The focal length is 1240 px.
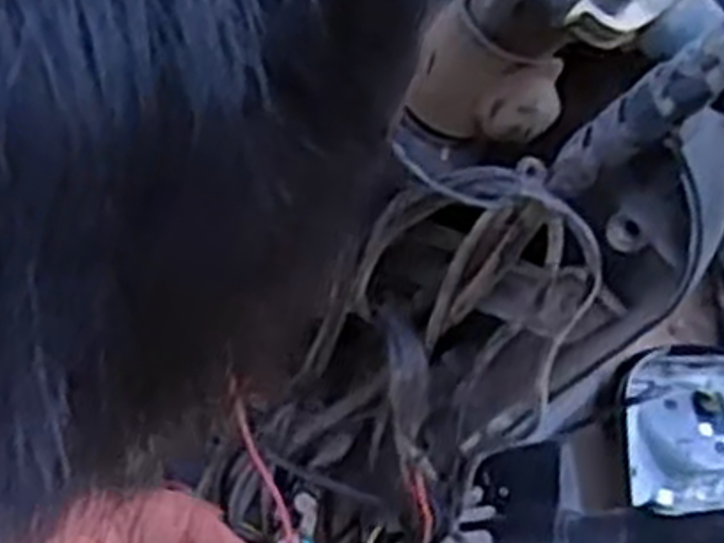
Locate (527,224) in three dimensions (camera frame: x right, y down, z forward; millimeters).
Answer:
(47, -13, 361)

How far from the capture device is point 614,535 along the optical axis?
475mm

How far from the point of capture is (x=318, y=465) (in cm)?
47.0

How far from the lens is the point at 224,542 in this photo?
1.429 feet

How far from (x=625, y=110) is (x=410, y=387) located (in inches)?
5.14

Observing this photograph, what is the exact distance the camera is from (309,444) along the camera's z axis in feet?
1.527

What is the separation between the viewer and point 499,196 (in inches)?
13.68

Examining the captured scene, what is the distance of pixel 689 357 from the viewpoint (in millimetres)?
1079

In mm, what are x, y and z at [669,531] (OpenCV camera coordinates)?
(113, 96, 466)

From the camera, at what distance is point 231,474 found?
45.9 cm

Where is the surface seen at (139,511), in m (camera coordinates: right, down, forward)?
(-0.076, 0.082, 0.418)

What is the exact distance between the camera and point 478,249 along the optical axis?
38.3 centimetres

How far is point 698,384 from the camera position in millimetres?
1069
